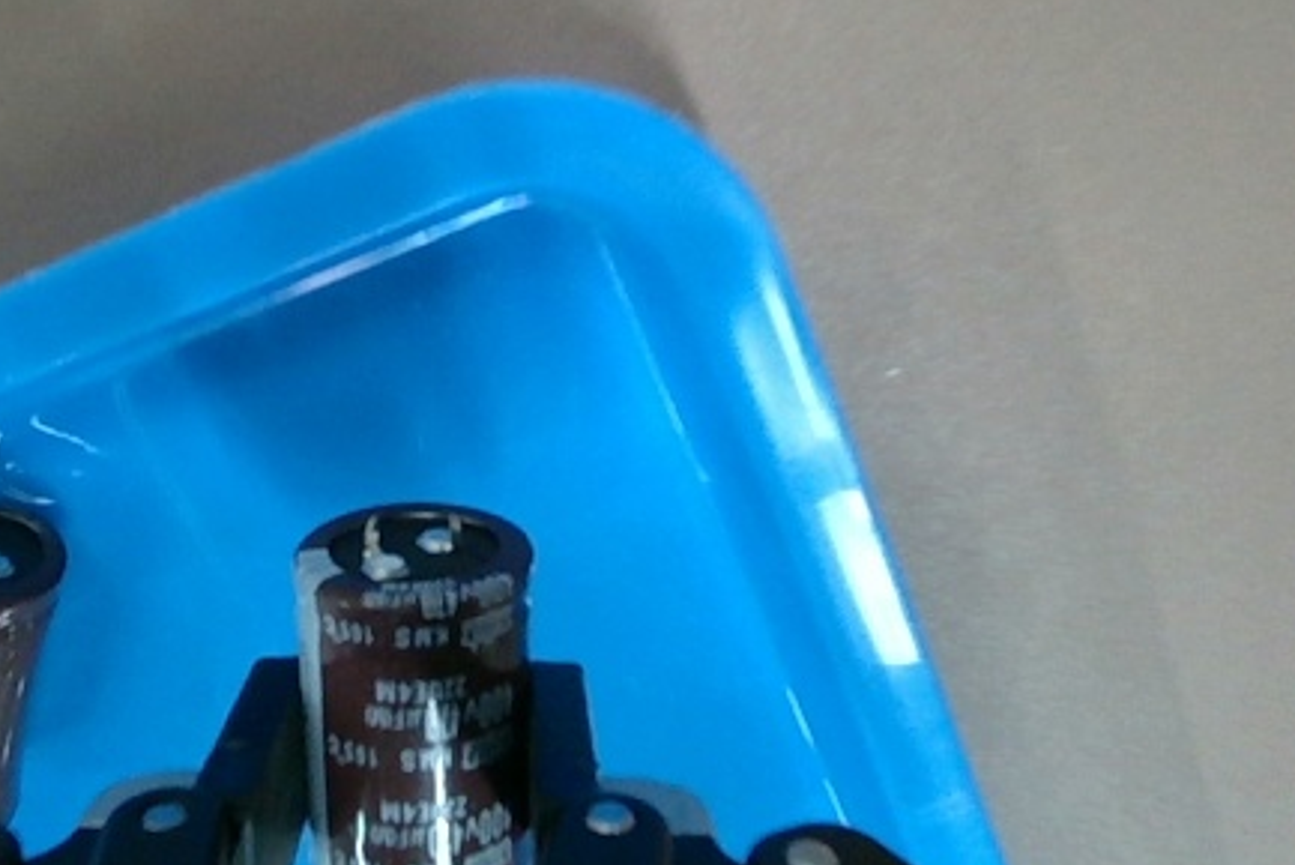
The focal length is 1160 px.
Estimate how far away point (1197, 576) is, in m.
0.207
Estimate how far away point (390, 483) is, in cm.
20.3
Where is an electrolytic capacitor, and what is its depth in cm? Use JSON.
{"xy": [414, 707], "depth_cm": 13.7}
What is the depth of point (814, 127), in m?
0.181
